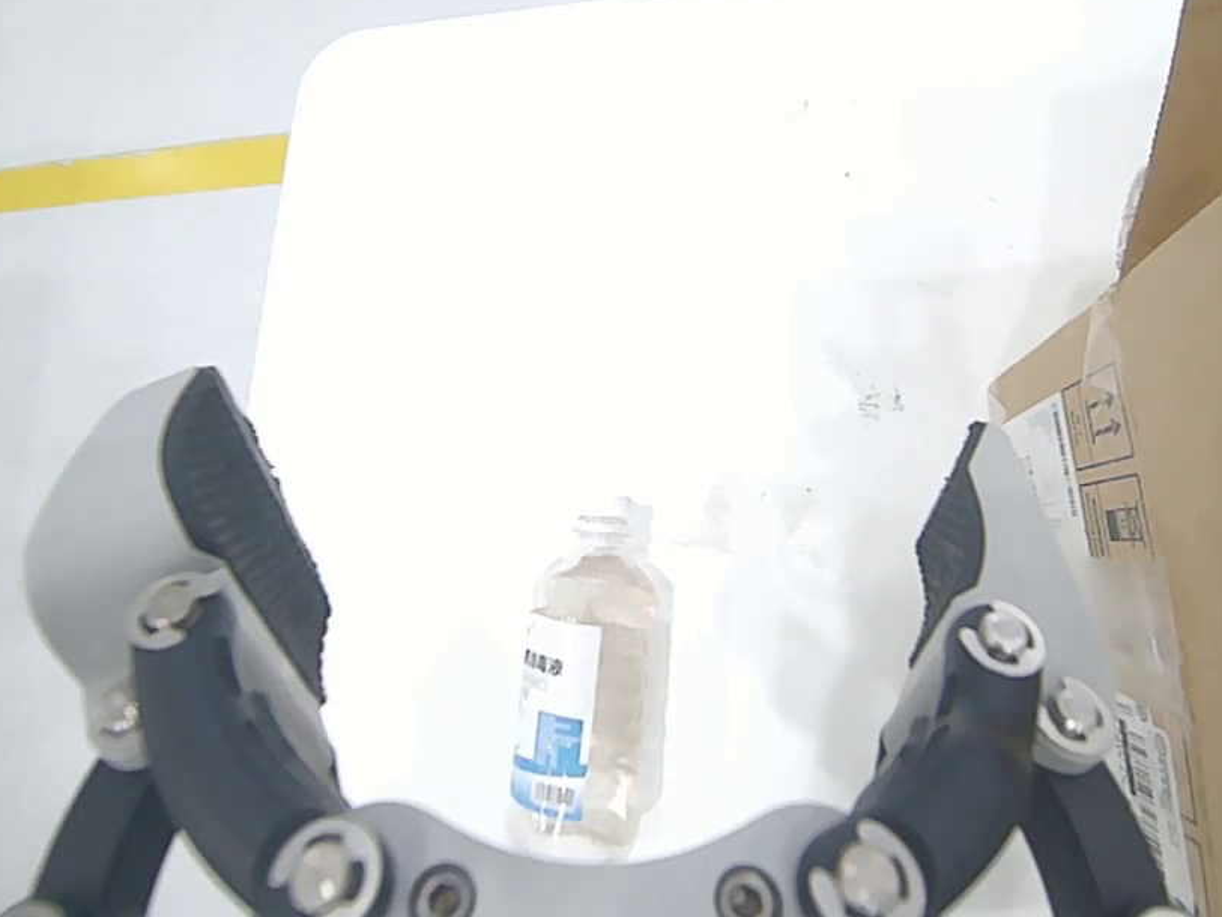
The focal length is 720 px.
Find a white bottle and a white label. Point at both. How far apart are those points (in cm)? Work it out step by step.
White bottle: pixel (585, 782), depth ≈ 33.9 cm
White label: pixel (558, 654), depth ≈ 35.3 cm
Difference in the image plane ≈ 5.8 cm
Depth difference = 35.3 − 33.9 = 1.4 cm
Total distance = √(difference in the image plane² + depth difference²) = √(5.8² + 1.4²) = 6.0 cm
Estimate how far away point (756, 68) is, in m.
0.46
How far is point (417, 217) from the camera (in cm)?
49.1
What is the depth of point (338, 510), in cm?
45.9
